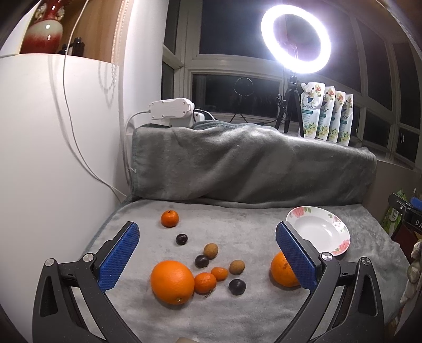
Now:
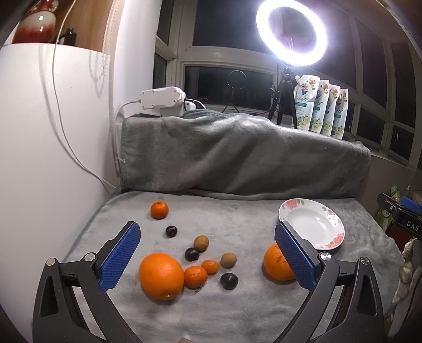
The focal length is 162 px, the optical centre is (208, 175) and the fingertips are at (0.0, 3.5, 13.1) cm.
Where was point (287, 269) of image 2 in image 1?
[292, 275]
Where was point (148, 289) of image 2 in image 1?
[160, 294]
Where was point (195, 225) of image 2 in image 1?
[205, 233]
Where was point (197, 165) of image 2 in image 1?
[207, 174]
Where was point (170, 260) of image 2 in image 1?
[181, 267]
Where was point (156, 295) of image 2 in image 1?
[167, 300]
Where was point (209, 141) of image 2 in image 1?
[219, 152]
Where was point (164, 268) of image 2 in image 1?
[175, 274]
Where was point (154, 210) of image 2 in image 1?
[165, 218]
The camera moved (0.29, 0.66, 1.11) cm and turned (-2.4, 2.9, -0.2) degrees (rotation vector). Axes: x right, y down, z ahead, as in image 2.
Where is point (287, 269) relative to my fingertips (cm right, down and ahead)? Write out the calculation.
Match in image 1: (292, 275)
Lens distortion: too large to triangulate
Depth by eye ≈ 19.1 cm
Right of the camera ≈ 11.8 cm
Down from the camera ≈ 14.1 cm
Offset = (right, down, depth) - fingertips = (11.8, 14.1, 19.1) - (0.0, 3.5, 13.1) = (11.8, 10.6, 6.0) cm
Would closing now pinch that exact spot? no
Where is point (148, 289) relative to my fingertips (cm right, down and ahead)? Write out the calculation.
Match in image 1: (160, 294)
Lens distortion: too large to triangulate
Depth by eye ≈ 16.1 cm
Right of the camera ≈ -7.7 cm
Down from the camera ≈ 14.7 cm
Offset = (right, down, depth) - fingertips = (-7.7, 14.7, 16.1) - (0.0, 3.5, 13.1) = (-7.7, 11.2, 3.0) cm
Would closing now pinch that exact spot? no
